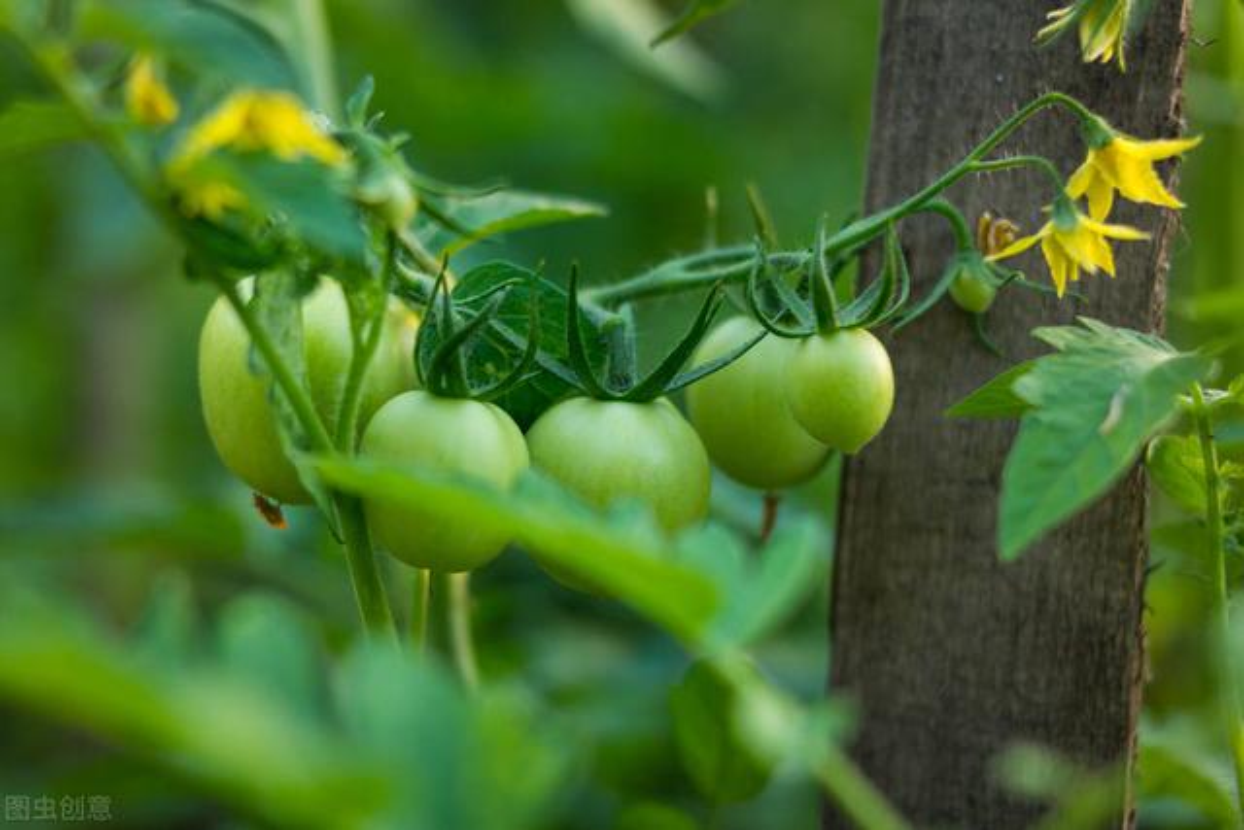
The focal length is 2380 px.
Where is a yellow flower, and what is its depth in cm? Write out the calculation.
Pixel: (261, 129)
Edges: (191, 129), (345, 150)
Size in pixels = √((345 - 191)² + (150 - 129)²) = 155 px
Actual size ≈ 2.6 cm
Depth = focal length × actual size / size in pixels = 2380 × 2.6 / 155 = 39.9 cm
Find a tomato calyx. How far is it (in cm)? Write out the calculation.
Pixel: (626, 352)
Edges: (566, 354), (762, 337)
Size in pixels = √((762 - 566)² + (354 - 337)²) = 197 px
Actual size ≈ 3.8 cm
Depth = focal length × actual size / size in pixels = 2380 × 3.8 / 197 = 45.9 cm
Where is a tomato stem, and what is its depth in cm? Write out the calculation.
Pixel: (846, 236)
Edges: (586, 298), (1091, 115)
Size in pixels = √((1091 - 586)² + (298 - 115)²) = 537 px
Actual size ≈ 11.3 cm
Depth = focal length × actual size / size in pixels = 2380 × 11.3 / 537 = 50.1 cm
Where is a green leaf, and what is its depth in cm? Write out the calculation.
Pixel: (551, 537)
Edges: (317, 459), (718, 599)
Size in pixels = √((718 - 317)² + (599 - 459)²) = 425 px
Actual size ≈ 6.3 cm
Depth = focal length × actual size / size in pixels = 2380 × 6.3 / 425 = 35.3 cm
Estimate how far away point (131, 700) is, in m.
0.317
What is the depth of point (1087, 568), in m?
0.500
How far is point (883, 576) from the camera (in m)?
0.528
